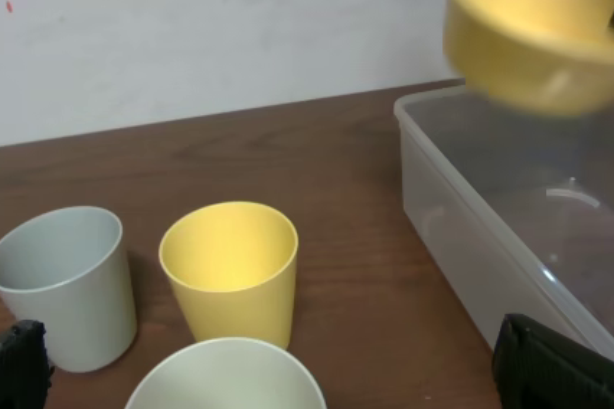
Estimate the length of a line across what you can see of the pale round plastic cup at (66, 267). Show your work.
Actual size: about 10.1 cm
Endpoints: (29, 220), (128, 346)
Size in the image = sqrt((128 - 29)^2 + (346 - 220)^2) = 160 px
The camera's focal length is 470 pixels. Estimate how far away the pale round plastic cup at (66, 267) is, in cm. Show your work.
Depth = focal length * actual size / size in the image = 470 * 10.1 / 160 = 29.7 cm
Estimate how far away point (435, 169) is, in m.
0.293
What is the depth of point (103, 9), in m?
0.514
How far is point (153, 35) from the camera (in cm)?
53.5
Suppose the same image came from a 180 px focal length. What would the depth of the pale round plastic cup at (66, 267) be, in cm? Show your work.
Depth = focal length * actual size / size in the image = 180 * 10.1 / 160 = 11.4 cm
